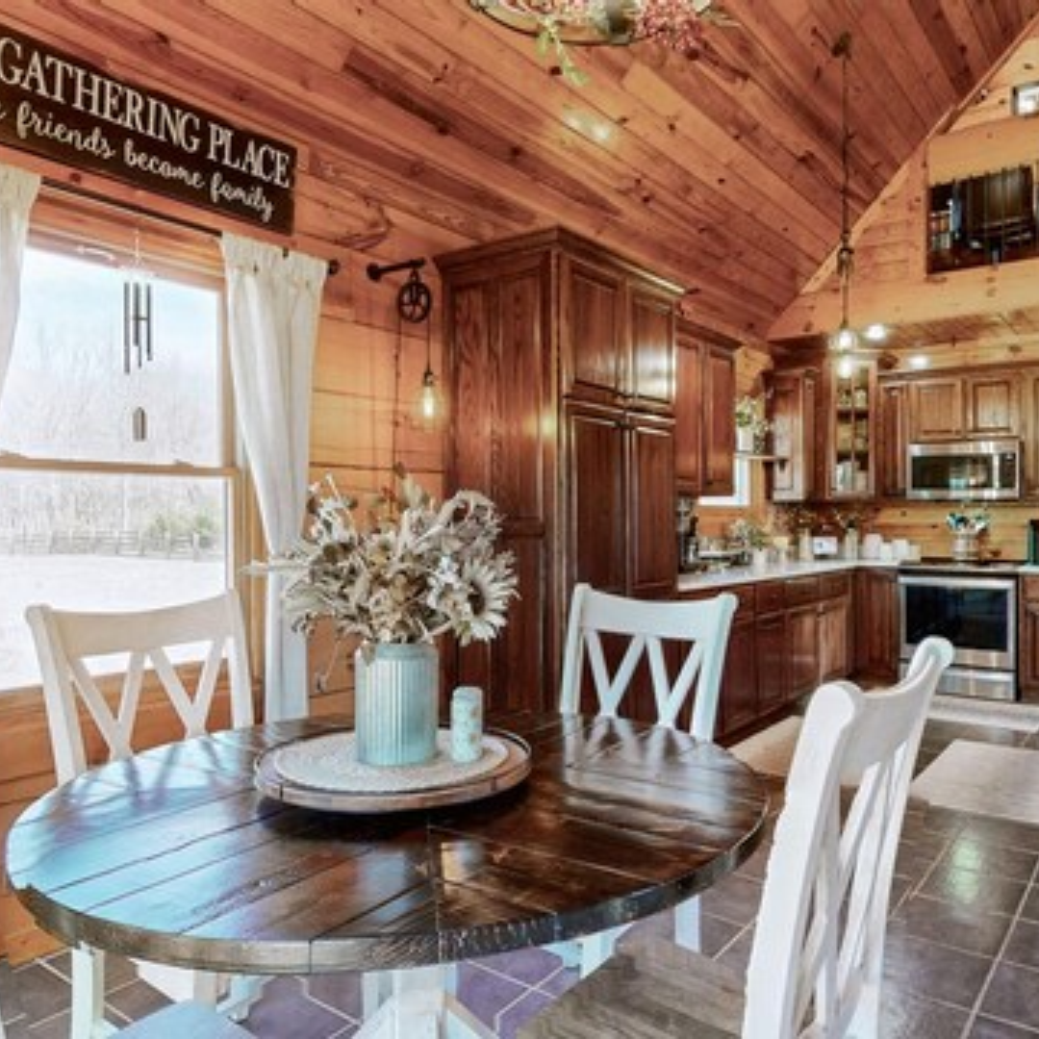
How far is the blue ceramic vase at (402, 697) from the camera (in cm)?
150.9
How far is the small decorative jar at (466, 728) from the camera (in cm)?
156.4
